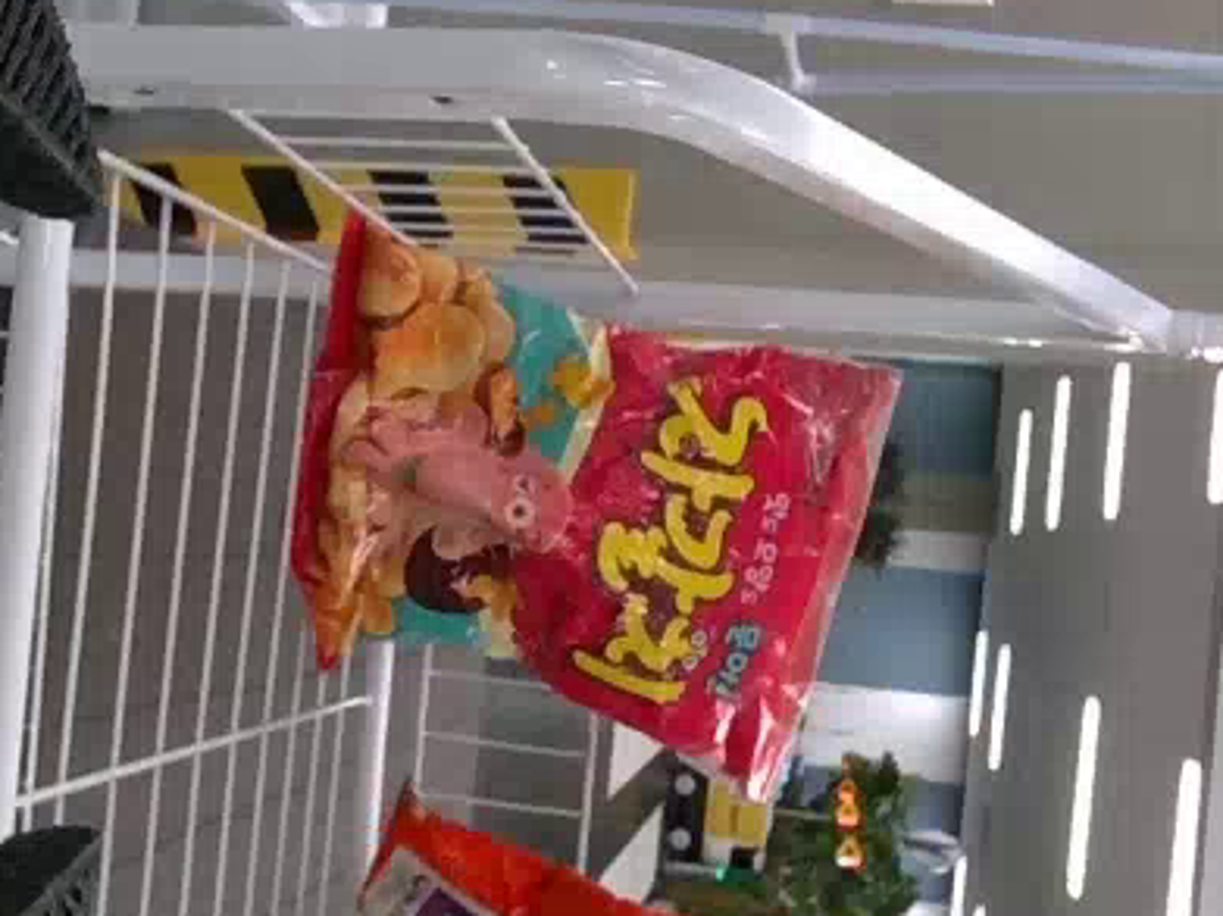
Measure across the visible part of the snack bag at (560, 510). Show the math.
True span ≈ 20.8 cm
Opposite edges: (306, 439), (836, 588)
Apparent span = sqrt((836 - 306)^2 + (588 - 439)^2) = 551 px
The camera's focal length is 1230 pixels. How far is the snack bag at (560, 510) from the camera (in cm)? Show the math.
Distance = focal length * true span / apparent span = 1230 * 20.8 / 551 = 46.4 cm
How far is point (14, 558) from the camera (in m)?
0.293
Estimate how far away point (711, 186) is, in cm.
155.8
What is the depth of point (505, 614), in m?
0.467
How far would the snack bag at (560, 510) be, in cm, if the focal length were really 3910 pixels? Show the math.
Distance = focal length * true span / apparent span = 3910 * 20.8 / 551 = 147.6 cm
